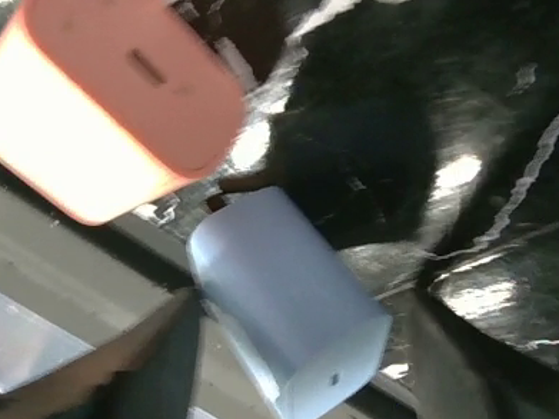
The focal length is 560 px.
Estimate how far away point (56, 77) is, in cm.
9.1
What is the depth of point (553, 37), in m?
0.084
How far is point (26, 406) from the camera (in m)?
0.073
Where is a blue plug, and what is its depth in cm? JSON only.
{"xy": [290, 326], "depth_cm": 12.6}
